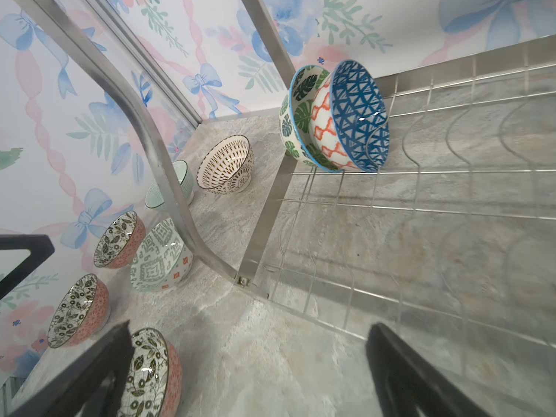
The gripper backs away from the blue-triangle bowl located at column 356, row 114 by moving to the left.
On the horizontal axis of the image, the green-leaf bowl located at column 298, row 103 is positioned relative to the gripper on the right.
